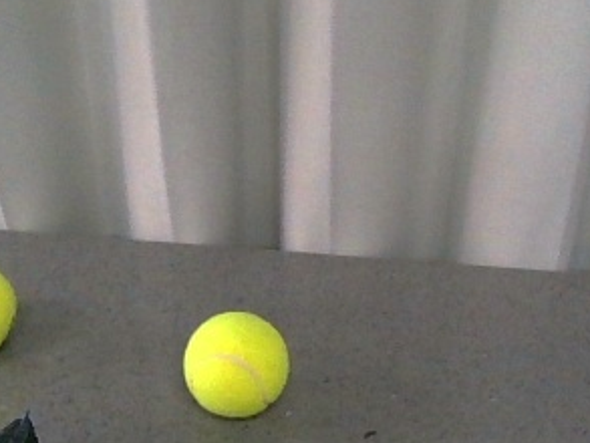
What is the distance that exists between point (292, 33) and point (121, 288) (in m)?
0.245

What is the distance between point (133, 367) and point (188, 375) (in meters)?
0.072

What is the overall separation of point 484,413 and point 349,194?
0.235 metres

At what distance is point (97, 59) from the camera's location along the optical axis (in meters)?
0.676

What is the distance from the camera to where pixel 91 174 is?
0.740m

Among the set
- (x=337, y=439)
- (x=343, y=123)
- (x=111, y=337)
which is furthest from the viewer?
(x=343, y=123)

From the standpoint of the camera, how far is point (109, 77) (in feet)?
2.215

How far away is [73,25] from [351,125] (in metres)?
0.244

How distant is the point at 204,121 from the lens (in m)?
0.676

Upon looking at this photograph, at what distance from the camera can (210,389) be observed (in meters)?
0.494

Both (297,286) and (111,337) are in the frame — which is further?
(297,286)

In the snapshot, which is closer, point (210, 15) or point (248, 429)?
point (248, 429)

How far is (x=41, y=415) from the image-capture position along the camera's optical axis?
51.5 centimetres

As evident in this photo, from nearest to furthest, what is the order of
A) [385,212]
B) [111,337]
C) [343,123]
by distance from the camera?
[111,337] < [343,123] < [385,212]

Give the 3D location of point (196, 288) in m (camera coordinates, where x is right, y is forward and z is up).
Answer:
(-0.080, 0.653, -0.055)

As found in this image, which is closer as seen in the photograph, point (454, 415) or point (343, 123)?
point (454, 415)

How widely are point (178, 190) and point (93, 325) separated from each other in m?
0.149

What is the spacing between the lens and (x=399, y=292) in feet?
2.148

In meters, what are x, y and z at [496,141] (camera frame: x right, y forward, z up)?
(0.165, 0.663, 0.065)

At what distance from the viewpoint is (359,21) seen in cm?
61.3

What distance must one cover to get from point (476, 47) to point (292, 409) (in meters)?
0.319

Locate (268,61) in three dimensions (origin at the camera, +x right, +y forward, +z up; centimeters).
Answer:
(-2.1, 66.3, 13.0)

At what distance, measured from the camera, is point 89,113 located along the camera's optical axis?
2.329ft
